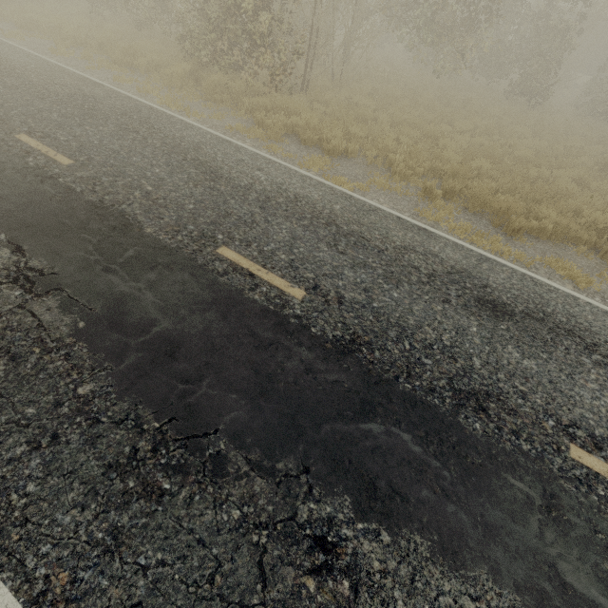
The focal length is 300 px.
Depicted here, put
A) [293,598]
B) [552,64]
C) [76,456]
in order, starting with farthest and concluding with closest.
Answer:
[552,64] → [76,456] → [293,598]

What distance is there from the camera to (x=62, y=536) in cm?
224

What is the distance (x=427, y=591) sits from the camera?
234 cm

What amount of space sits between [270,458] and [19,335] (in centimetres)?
291

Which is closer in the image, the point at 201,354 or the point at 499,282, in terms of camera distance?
the point at 201,354

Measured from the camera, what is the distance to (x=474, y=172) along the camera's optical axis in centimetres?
913

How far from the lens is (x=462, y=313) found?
4.57 m

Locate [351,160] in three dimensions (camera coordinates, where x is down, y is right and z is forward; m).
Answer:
(-4.09, 1.34, 8.63)

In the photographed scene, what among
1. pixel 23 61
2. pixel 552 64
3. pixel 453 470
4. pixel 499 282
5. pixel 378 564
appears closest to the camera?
pixel 378 564

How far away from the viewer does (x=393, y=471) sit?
286cm

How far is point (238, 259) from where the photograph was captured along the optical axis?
448 centimetres

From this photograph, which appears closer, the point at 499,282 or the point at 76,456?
the point at 76,456

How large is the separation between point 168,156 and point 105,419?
18.2 ft

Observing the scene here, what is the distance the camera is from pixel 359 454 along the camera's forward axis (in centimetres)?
292

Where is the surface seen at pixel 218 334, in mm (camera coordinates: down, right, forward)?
(361, -995, 3557)

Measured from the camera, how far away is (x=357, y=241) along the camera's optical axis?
5.41m

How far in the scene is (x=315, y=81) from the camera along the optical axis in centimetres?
1264

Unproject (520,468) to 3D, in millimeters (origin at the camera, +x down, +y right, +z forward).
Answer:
(1670, 2190, 3080)

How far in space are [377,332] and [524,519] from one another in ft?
7.39

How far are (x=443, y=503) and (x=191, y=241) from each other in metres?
4.43

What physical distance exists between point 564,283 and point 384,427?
5540mm

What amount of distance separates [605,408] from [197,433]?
486cm

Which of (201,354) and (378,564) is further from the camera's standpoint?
(201,354)
